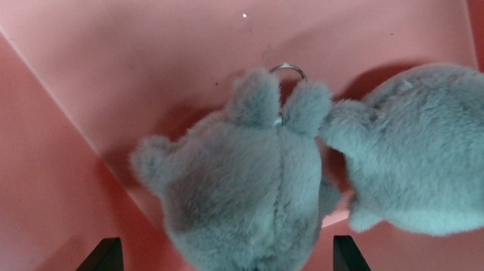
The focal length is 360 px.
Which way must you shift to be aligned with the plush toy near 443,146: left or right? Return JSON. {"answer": "right"}
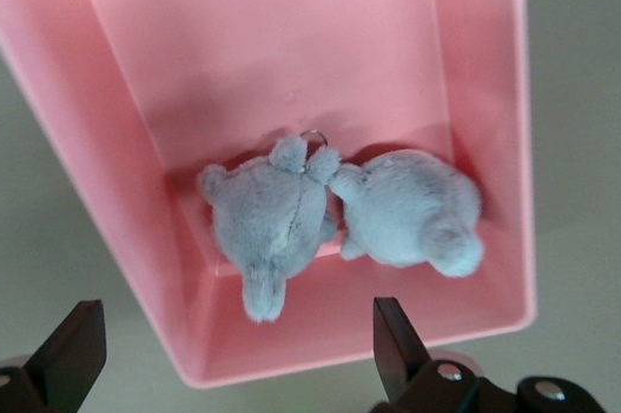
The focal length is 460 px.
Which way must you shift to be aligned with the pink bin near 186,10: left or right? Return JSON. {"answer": "left"}
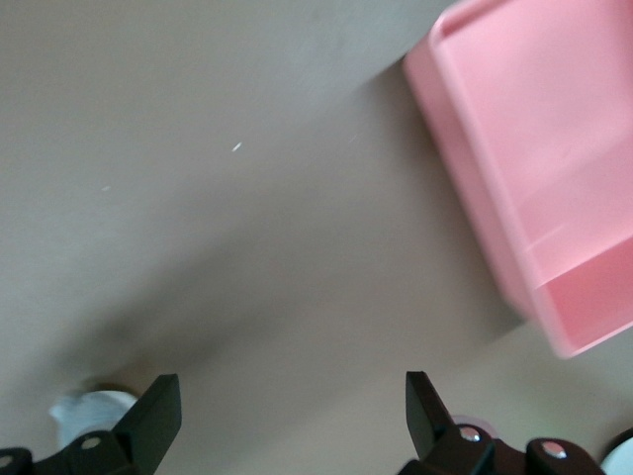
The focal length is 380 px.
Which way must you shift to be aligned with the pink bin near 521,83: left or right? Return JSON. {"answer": "right"}
